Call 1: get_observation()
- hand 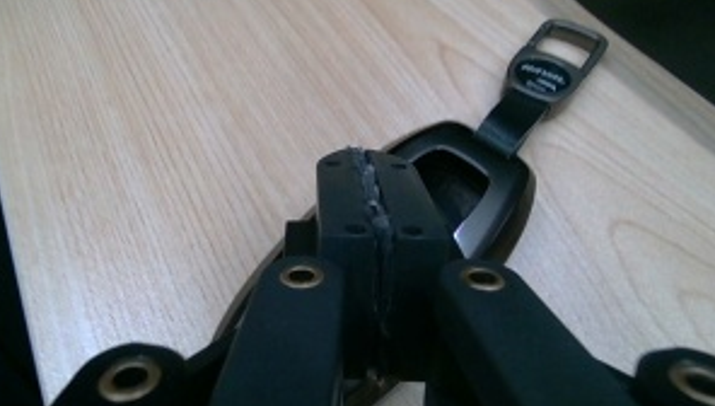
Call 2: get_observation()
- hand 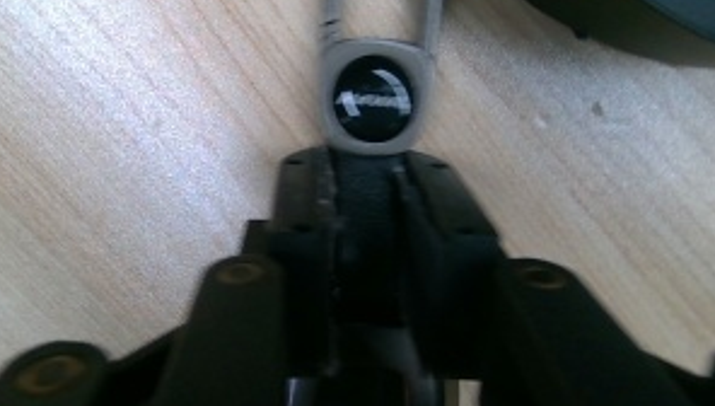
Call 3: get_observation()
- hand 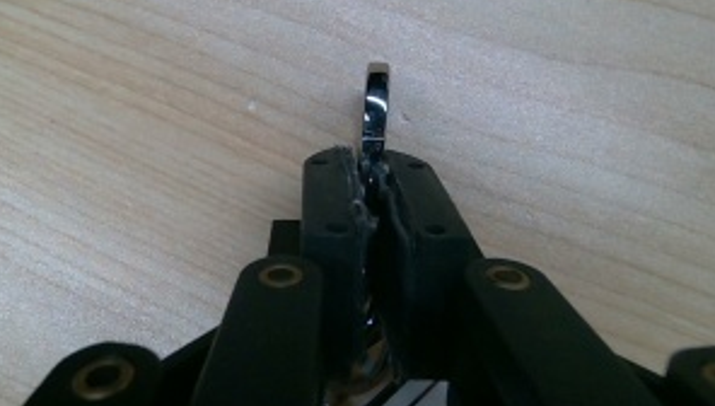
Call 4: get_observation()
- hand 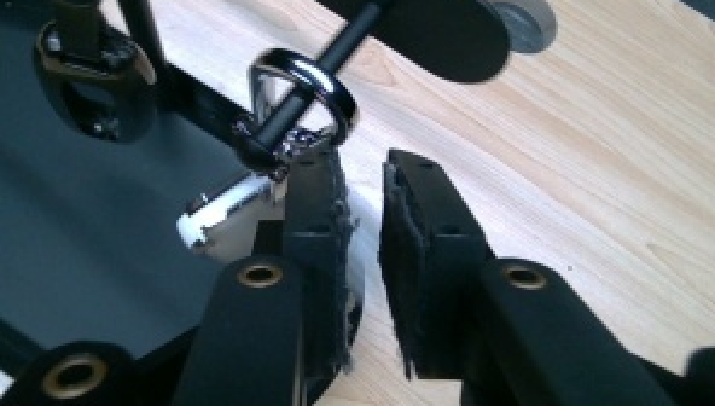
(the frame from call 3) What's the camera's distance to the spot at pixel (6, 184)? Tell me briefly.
Depth: 105 mm.
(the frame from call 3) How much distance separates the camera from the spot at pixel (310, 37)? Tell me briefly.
Roughly 112 mm from the viewpoint.
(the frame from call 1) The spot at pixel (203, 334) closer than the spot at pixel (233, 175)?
Yes
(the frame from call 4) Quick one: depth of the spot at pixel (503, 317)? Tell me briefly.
Roughly 67 mm.
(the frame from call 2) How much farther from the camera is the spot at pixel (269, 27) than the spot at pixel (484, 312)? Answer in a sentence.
I'd say 23 mm.
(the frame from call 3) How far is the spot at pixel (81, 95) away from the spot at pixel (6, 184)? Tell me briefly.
Around 24 mm, point to point.
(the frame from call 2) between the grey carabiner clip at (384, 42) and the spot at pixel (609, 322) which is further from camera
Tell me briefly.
The grey carabiner clip at (384, 42), by depth.
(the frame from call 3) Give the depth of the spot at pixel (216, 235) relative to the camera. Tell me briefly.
About 109 mm.
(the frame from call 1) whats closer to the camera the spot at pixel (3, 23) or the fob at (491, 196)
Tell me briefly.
Should be the fob at (491, 196).
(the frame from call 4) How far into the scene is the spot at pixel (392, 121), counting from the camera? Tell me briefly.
Around 305 mm.
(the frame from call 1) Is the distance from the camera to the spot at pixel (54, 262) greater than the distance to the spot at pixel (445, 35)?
No
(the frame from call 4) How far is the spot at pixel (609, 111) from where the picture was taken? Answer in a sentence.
The depth is 334 mm.
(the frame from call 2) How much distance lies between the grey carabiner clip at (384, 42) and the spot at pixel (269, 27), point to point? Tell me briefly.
Straight line: 24 mm.
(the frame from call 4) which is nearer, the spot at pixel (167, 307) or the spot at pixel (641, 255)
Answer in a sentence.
That would be the spot at pixel (167, 307).
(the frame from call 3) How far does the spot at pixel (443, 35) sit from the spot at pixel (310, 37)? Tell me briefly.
~29 mm
